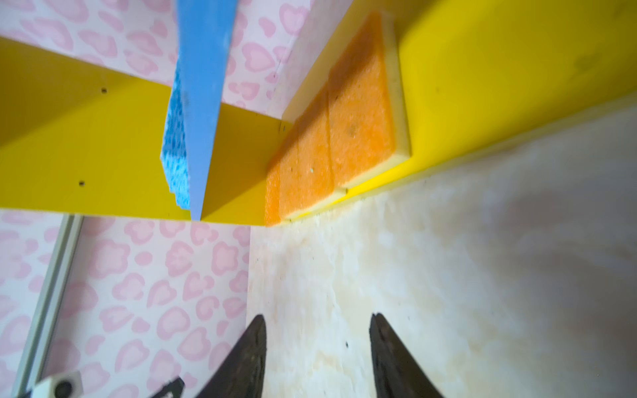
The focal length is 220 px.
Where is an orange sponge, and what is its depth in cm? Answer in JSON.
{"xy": [368, 123], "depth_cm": 16.6}
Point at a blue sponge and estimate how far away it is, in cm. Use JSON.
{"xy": [173, 147], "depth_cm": 13.6}
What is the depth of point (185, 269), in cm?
61.1
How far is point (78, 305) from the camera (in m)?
0.50
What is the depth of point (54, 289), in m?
0.46
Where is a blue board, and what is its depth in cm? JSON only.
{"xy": [204, 17], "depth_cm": 5.1}
